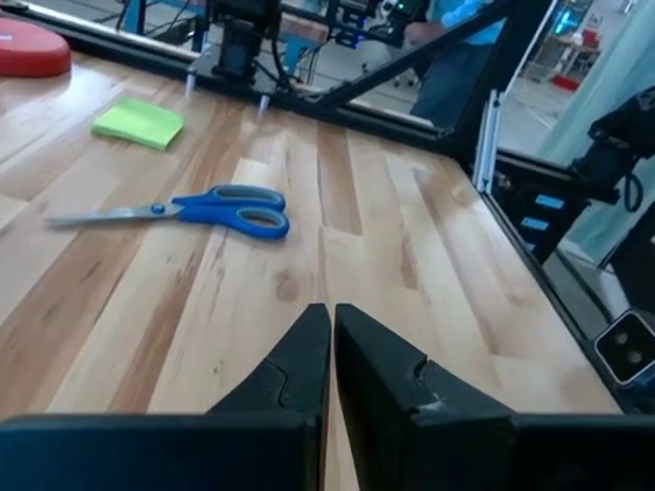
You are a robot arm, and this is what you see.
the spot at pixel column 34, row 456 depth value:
3.3 cm.
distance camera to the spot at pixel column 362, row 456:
8.1 cm.
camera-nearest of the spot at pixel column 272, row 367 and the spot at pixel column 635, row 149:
The spot at pixel column 272, row 367.
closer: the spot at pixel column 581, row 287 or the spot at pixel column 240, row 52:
The spot at pixel column 240, row 52.
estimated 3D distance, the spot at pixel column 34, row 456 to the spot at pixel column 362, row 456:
6.0 cm.
